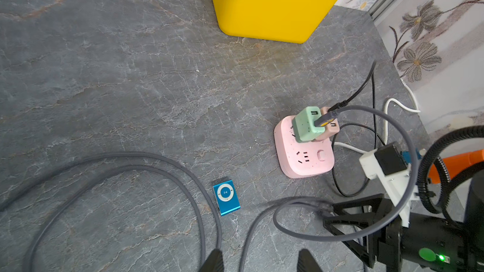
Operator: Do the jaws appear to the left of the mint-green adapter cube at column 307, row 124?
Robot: yes
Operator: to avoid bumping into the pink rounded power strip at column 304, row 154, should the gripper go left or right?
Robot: left
